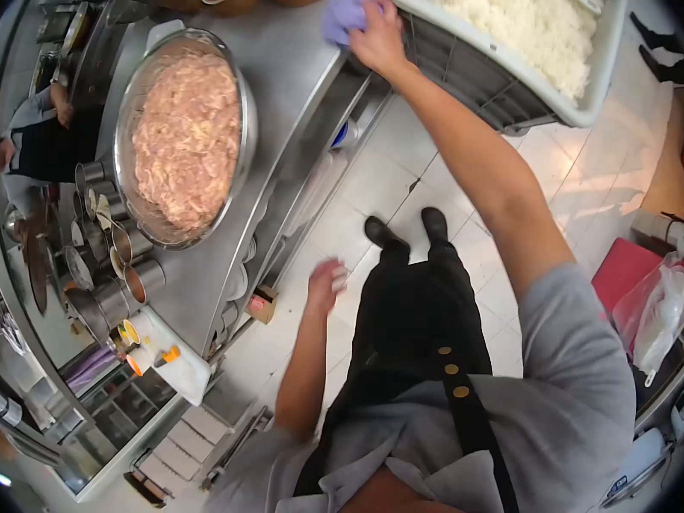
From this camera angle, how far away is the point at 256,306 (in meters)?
1.25

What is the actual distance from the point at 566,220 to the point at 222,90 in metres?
1.49

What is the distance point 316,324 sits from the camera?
0.51 meters

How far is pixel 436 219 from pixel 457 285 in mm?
509

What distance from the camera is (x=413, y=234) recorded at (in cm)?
124.9

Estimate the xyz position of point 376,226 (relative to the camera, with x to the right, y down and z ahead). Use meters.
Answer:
(0.153, -0.136, 1.178)

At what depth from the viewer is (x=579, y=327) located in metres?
0.14

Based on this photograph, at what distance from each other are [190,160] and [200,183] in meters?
0.05

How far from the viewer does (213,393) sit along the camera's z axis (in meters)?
2.25

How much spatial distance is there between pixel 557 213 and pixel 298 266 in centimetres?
142.7

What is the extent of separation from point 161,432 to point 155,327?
1.28 metres

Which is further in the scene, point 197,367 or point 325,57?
point 197,367

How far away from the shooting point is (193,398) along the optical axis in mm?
811

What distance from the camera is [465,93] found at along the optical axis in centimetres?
47.1

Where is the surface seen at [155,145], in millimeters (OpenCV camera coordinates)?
(-337, -199, 361)

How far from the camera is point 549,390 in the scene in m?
0.13

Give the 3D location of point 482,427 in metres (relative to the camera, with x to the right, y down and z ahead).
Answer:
(0.115, 0.139, 0.159)

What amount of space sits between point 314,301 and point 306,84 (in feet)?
1.34

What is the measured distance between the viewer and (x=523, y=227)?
8.01 inches
